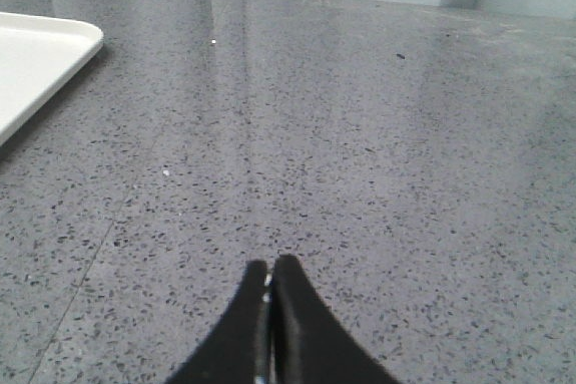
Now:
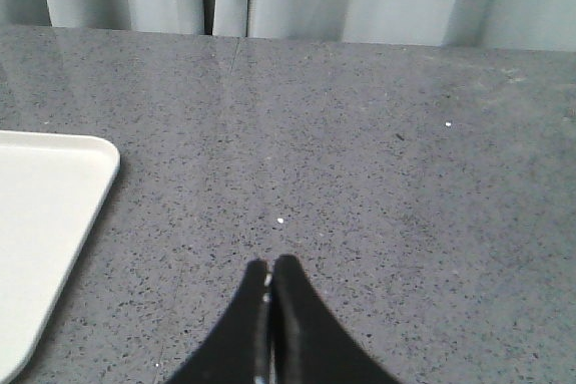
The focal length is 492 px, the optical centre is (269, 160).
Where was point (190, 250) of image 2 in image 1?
[174, 112]
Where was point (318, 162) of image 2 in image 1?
[314, 66]
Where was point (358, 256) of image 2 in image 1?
[357, 128]
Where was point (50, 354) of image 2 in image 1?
[3, 172]
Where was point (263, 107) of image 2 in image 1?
[258, 29]
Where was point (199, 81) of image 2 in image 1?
[192, 8]
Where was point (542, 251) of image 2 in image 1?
[555, 137]
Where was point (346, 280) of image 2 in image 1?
[344, 144]
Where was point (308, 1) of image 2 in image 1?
out of view
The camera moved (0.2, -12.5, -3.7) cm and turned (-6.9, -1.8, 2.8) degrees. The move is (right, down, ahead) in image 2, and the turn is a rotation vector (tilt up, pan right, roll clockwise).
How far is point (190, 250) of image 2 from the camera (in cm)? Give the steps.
In image 1: (174, 112)
Lens distortion: small
With the camera's turn undone = (174, 112) rotated by (6.9, 1.8, -2.8) degrees = (185, 56)
Shift in y = 56 − 250 = -194 px
Pixels from centre = 56 − 160 = -104 px
Depth = (focal length × move down − pixels from centre × move ahead) / shift = (492 × (-12.5) − (-104) × (-3.7)) / (-194) = (-6150 − 384.8) / (-194) = -6534.8 / (-194) = 33.7 cm
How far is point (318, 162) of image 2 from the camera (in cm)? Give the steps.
In image 1: (314, 66)
Lens distortion: small
With the camera's turn undone = (314, 66) rotated by (6.9, 1.8, -2.8) degrees = (325, 0)
Shift in y = 0 − 162 = -162 px
Pixels from centre = 0 − 160 = -160 px
Depth = (focal length × move down − pixels from centre × move ahead) / shift = (492 × (-12.5) − (-160) × (-3.7)) / (-162) = (-6150 − 592) / (-162) = -6742 / (-162) = 41.6 cm
